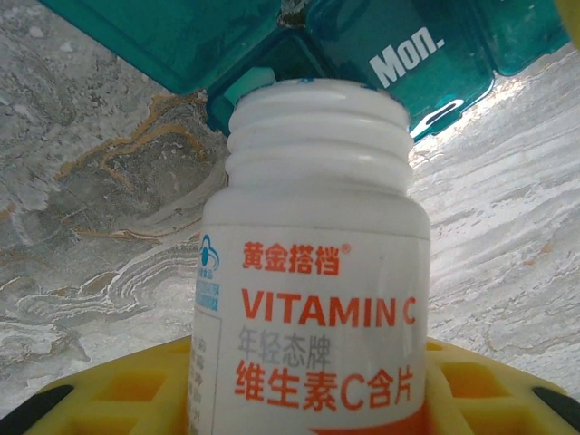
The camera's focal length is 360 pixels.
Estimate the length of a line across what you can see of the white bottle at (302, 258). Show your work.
Actual size ≈ 4.2 cm
Endpoints: (200, 255), (428, 263)
Size in the image = √((428 - 200)² + (263 - 255)²) = 228 px
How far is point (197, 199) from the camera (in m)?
0.112
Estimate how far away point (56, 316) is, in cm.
13.1
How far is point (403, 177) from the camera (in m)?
0.067
